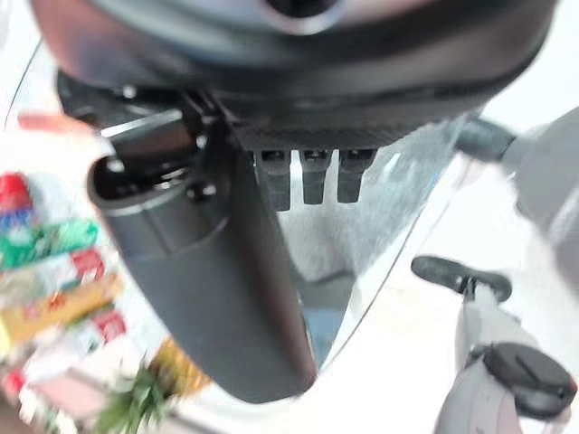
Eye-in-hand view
* **the spot at pixel (112, 305) distance from viewpoint:** 51.8 centimeters
* **greater camera distance (the spot at pixel (19, 297), the spot at pixel (260, 190)):** the spot at pixel (19, 297)
* **the spot at pixel (81, 356) camera depth:** 46.3 centimeters
* **the spot at pixel (52, 283) depth estimate:** 44.8 centimeters
* **the spot at pixel (491, 371) distance from viewpoint:** 29.6 centimeters
* **the spot at pixel (483, 285) depth estimate:** 56.9 centimeters
